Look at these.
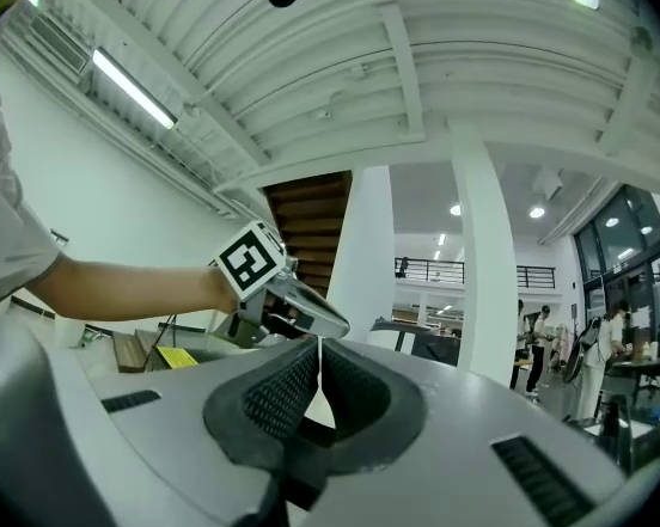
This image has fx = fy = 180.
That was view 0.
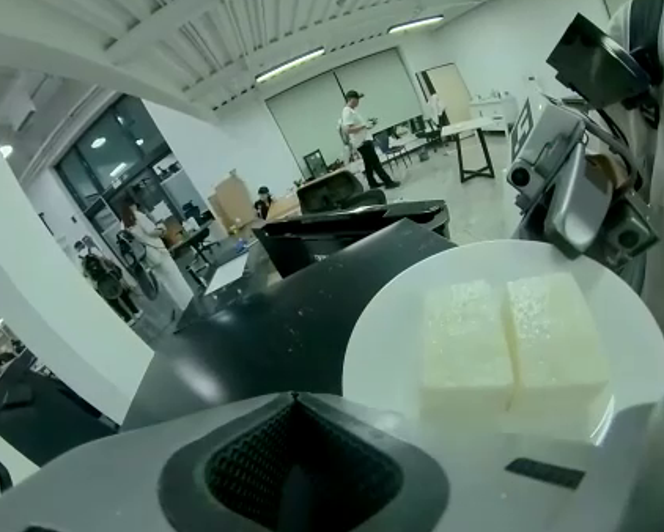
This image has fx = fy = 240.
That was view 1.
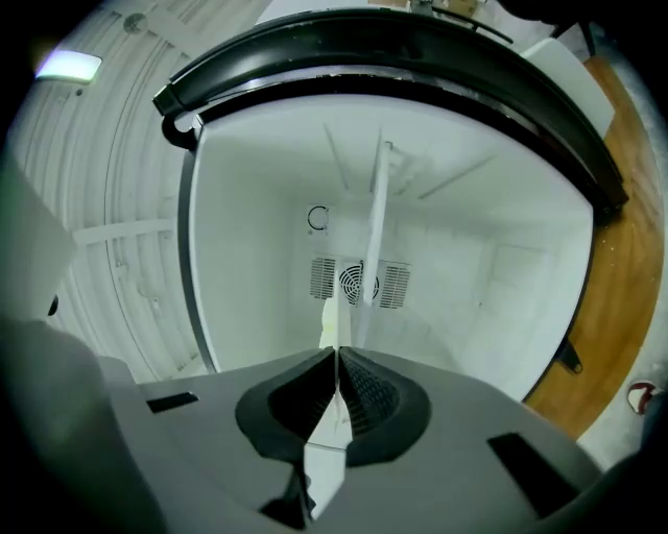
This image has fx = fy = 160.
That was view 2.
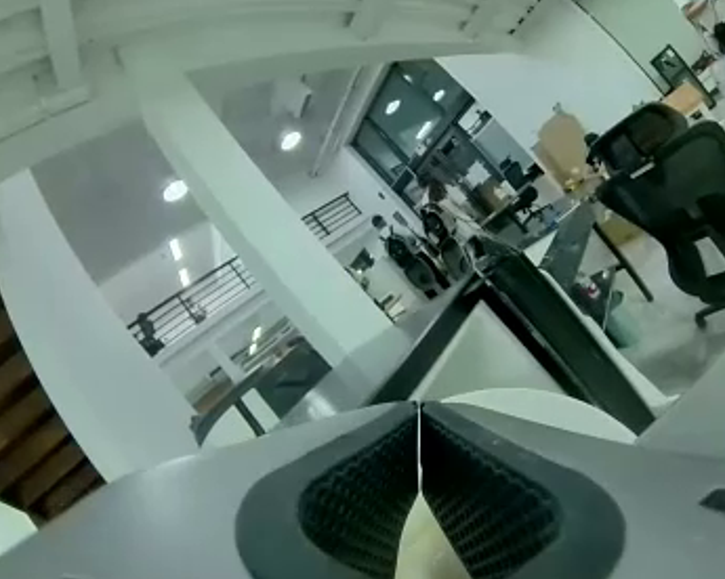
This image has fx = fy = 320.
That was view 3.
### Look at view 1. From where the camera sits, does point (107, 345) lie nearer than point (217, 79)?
Yes

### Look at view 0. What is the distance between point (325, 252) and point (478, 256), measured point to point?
~337 centimeters

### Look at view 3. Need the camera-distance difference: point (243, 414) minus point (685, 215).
~107 centimeters

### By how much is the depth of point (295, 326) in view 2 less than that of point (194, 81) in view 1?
360 centimeters

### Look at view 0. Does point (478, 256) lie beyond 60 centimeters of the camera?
Yes

